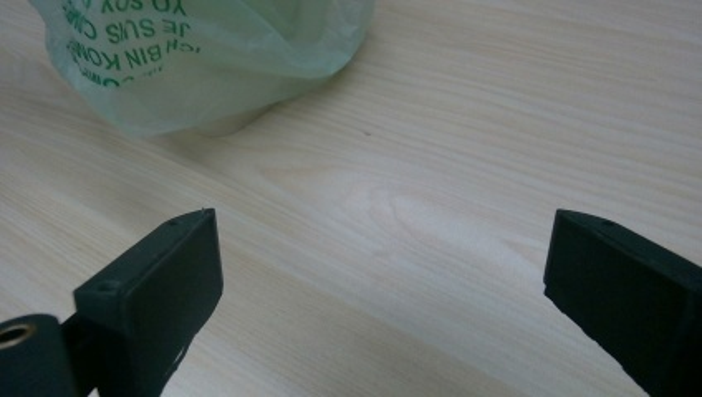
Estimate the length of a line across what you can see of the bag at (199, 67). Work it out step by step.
Actual size ≈ 16.9 cm
Edge pixels: (55, 67), (341, 67)
Size in the image = 341 - 55 = 286 px
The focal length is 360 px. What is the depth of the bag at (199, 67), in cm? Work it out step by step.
Depth = focal length * actual size / size in the image = 360 * 16.9 / 286 = 21.3 cm
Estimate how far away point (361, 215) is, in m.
0.21
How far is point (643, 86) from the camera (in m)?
0.25
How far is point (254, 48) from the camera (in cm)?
21.0
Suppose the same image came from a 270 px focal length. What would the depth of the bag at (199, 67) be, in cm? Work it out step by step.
Depth = focal length * actual size / size in the image = 270 * 16.9 / 286 = 16.0 cm
